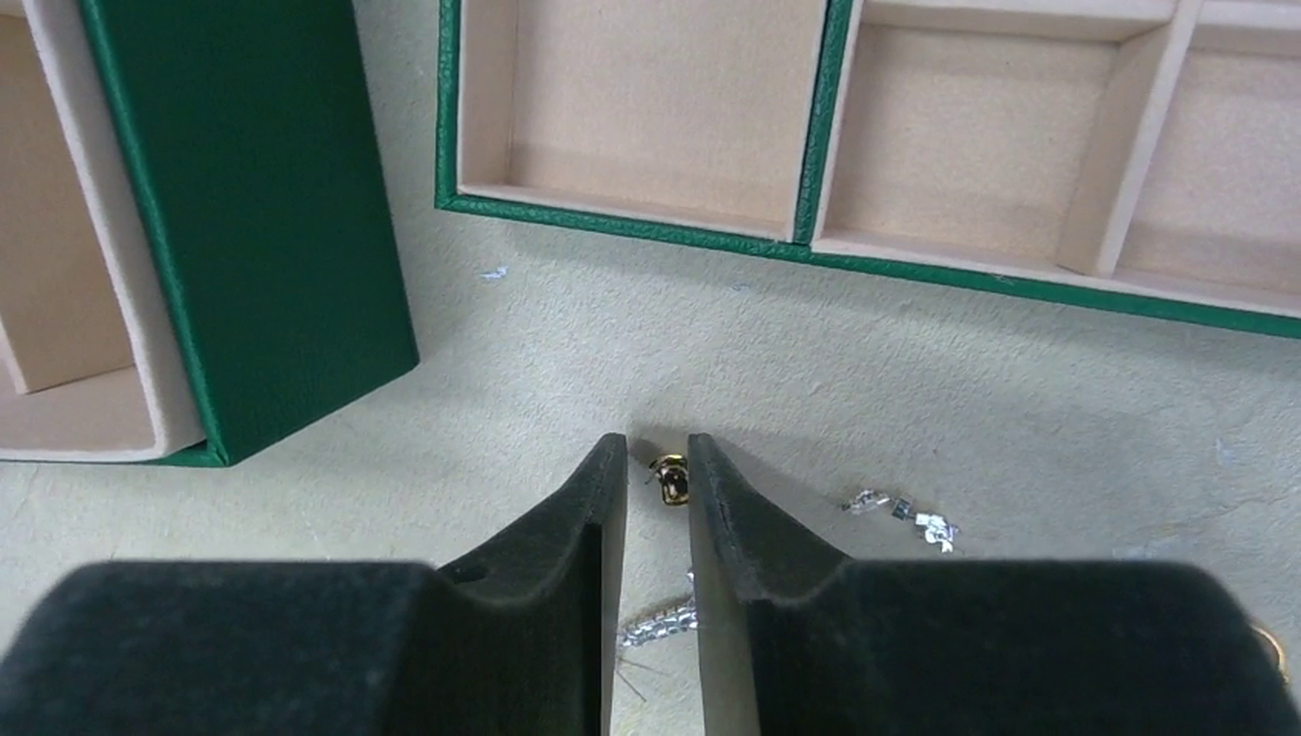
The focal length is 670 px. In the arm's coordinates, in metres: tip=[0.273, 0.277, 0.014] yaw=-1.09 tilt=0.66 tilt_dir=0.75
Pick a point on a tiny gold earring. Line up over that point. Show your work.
Tiny gold earring: pixel (671, 480)
Spot straight below the gripper: (660, 439)
Error right in the image ≈ 0.003 m
Error up in the image ≈ -0.010 m
Image right, in the arm's axes = (cos(yaw), sin(yaw)) = (cos(-1.09), sin(-1.09)) = (0.462, -0.887)
Image up, in the arm's axes = (-sin(yaw), cos(yaw)) = (0.887, 0.462)
Move = error right · image right + error up · image up = 0.003 · (0.462, -0.887) + (-0.010) · (0.887, 0.462) = (-0.007, -0.007) m
Goal = tip + move = (0.273, 0.277) + (-0.007, -0.007) = (0.266, 0.270) m
Distance to move = √((-0.007)² + (-0.007)²) = 0.010 m
Lined up before the move (within 0.02 m)? 0.010 < 0.02, so yes
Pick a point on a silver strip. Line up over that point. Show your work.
Silver strip: pixel (660, 621)
Spot straight below the gripper: (660, 439)
Error right in the image ≈ 0.000 m
Error up in the image ≈ -0.050 m
Image right, in the arm's axes = (cos(yaw), sin(yaw)) = (cos(-1.09), sin(-1.09)) = (0.462, -0.887)
Image up, in the arm's axes = (-sin(yaw), cos(yaw)) = (0.887, 0.462)
Move = error right · image right + error up · image up = 0.000 · (0.462, -0.887) + (-0.050) · (0.887, 0.462) = (-0.044, -0.023) m
Goal = tip + move = (0.273, 0.277) + (-0.044, -0.023) = (0.229, 0.254) m
Distance to move = √((-0.044)² + (-0.023)²) = 0.050 m
Lined up before the move (within 0.02 m)? 0.050 ≥ 0.02, so no
